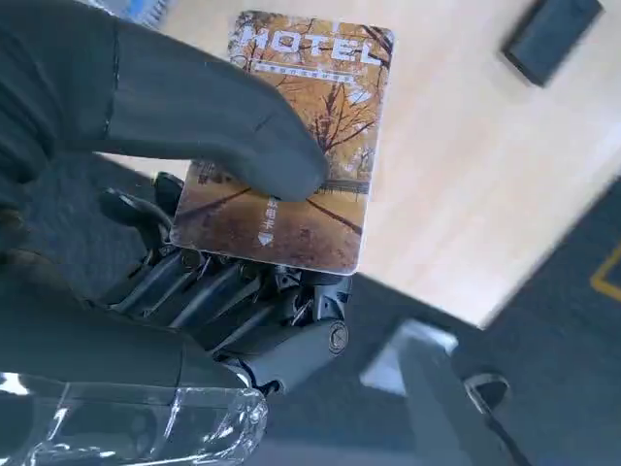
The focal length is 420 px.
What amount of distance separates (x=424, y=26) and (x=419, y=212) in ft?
0.509

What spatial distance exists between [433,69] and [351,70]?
227 millimetres

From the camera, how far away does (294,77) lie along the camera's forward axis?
0.400 feet

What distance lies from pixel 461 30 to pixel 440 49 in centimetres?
2.1

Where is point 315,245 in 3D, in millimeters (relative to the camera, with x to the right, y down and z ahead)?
(2, 3, 118)

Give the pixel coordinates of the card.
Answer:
(310, 127)

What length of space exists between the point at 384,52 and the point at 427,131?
9.35 inches

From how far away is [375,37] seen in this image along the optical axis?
0.401 feet

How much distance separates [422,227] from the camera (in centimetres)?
39.5

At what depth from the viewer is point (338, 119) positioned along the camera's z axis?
4.72 inches

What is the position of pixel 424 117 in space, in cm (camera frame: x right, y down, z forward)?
(9.2, -9.3, 33.8)

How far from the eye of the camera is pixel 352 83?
121mm

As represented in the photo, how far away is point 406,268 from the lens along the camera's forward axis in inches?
16.34

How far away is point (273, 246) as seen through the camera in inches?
4.67

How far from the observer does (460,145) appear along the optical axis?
1.182 ft
